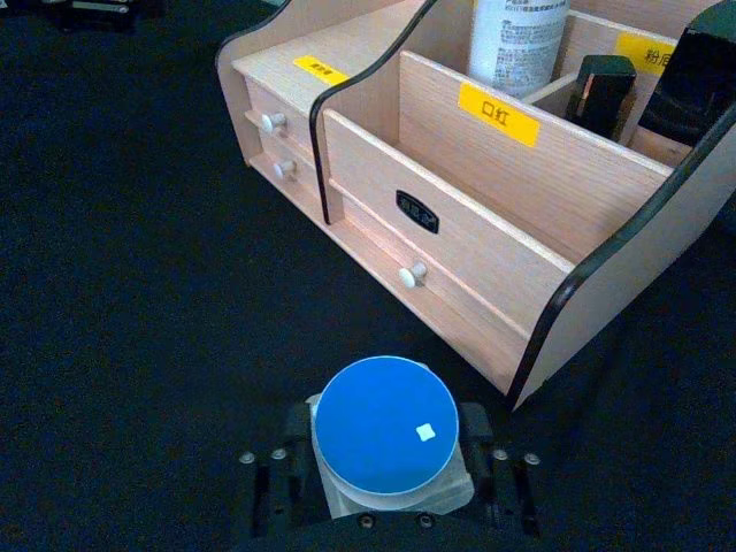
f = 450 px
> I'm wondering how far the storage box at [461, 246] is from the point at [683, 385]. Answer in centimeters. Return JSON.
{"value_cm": 13.8}
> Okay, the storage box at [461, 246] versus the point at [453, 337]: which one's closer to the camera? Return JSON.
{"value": "storage box at [461, 246]"}
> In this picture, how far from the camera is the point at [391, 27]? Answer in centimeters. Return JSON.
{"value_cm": 33.7}
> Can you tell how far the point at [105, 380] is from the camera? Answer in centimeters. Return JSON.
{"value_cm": 24.9}
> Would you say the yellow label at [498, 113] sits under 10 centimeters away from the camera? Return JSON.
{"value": false}
